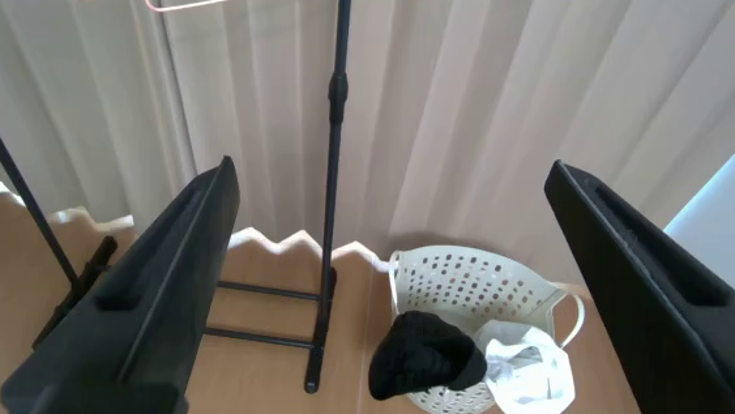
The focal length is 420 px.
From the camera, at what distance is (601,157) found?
1127 mm

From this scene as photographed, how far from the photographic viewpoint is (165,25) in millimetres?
922

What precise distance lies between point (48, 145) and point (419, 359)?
1223 mm

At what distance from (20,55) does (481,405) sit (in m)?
1.438

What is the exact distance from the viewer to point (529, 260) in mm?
1472

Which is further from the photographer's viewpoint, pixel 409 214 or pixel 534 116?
pixel 409 214

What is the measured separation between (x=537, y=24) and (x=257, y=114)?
68.5 centimetres

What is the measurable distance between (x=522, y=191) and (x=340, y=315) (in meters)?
0.678

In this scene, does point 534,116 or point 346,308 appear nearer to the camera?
point 534,116

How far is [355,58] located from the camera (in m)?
0.995

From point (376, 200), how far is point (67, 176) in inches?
39.05

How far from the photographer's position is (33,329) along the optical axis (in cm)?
120.6

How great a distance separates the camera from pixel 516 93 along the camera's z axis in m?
1.011

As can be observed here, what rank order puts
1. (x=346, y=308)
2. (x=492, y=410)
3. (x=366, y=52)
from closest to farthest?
(x=366, y=52)
(x=492, y=410)
(x=346, y=308)

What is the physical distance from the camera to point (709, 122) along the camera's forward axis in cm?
102.4

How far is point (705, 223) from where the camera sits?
1151mm

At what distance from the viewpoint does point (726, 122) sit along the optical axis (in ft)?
3.341

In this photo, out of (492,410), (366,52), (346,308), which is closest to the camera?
(366,52)

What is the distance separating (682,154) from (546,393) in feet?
2.327

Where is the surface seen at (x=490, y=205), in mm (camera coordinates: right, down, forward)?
(372, -5, 1296)

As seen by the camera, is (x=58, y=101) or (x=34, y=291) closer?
(x=58, y=101)

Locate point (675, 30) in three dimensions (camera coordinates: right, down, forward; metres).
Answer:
(0.639, -0.366, 0.874)

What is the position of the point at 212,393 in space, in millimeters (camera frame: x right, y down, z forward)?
(-418, 503, 1148)
